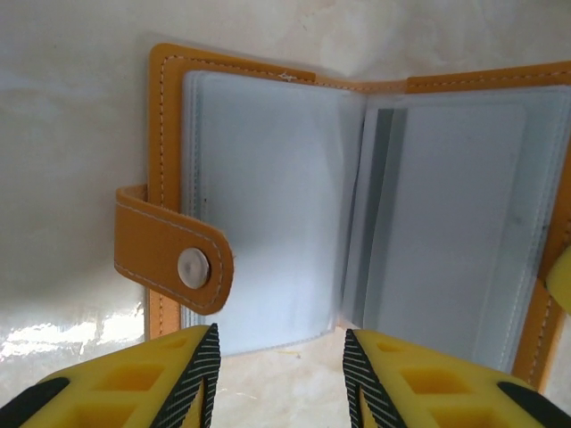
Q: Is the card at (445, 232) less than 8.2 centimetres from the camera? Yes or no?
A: No.
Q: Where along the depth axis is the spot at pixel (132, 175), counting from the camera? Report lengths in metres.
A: 0.108 metres.
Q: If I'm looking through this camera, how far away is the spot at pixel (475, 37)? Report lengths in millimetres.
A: 167 millimetres.
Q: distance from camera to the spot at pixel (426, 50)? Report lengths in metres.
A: 0.154 metres.
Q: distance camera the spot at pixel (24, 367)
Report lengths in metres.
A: 0.105 metres.
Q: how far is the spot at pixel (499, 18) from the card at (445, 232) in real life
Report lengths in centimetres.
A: 13.4 centimetres.
